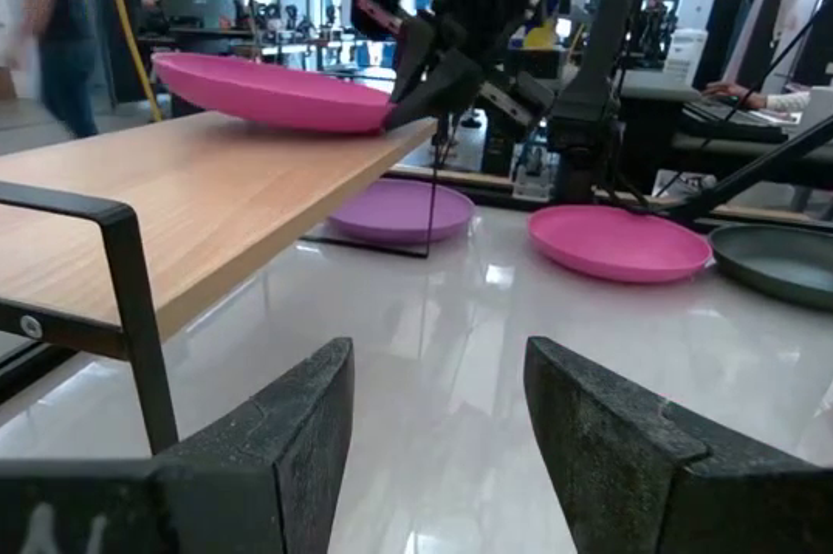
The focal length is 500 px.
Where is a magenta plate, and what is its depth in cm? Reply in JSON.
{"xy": [270, 95], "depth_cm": 33.1}
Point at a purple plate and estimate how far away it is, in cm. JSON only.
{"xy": [397, 200], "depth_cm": 68.0}
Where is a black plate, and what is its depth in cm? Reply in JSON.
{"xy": [819, 270], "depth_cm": 55.1}
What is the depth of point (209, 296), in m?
0.178
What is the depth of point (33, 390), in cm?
33.5
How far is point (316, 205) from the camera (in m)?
0.253
